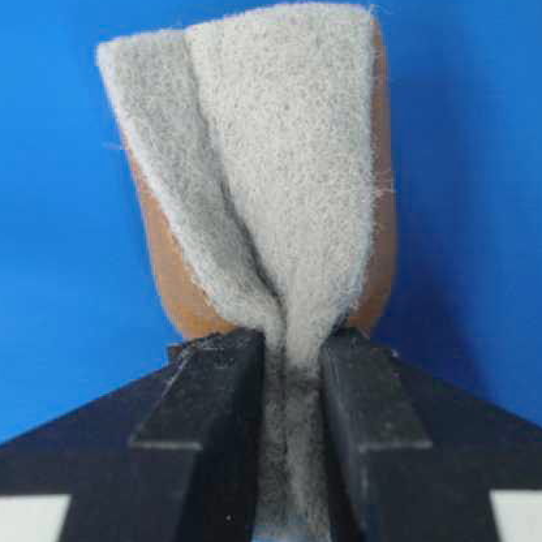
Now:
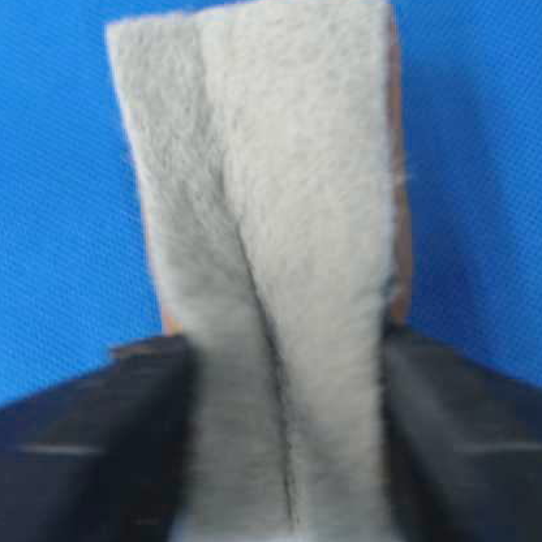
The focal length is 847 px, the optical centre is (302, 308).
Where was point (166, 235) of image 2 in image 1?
moved
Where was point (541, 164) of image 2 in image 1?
hidden
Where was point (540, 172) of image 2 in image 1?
hidden
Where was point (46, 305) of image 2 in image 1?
out of view
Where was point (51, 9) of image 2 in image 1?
out of view
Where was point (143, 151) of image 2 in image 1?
moved
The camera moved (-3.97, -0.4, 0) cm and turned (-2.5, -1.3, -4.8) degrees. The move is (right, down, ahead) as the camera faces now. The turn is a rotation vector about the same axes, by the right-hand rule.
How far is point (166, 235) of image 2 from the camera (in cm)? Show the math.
Match in image 1: it moved, so can't triangulate
Estimated depth: about 15.5 cm
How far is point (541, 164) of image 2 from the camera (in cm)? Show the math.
Match in image 1: hidden, so can't triangulate
Estimated depth: about 18.8 cm
